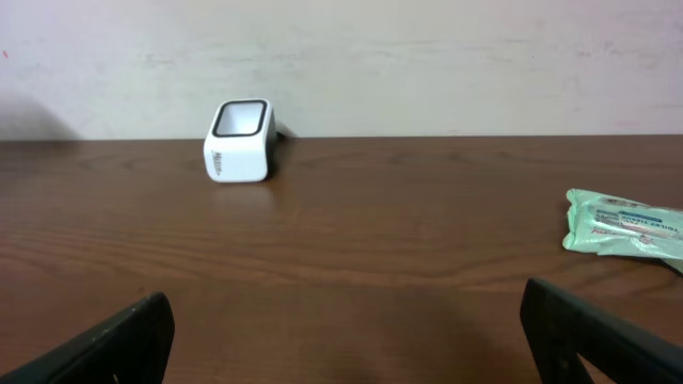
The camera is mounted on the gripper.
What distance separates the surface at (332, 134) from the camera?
61.5 centimetres.
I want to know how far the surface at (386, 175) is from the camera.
49.5 centimetres.
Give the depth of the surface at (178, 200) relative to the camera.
46.7 centimetres.
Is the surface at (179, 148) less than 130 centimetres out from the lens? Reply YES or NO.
YES.
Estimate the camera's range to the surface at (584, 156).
51.2 centimetres.
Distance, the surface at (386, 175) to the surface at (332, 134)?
16.3 centimetres.
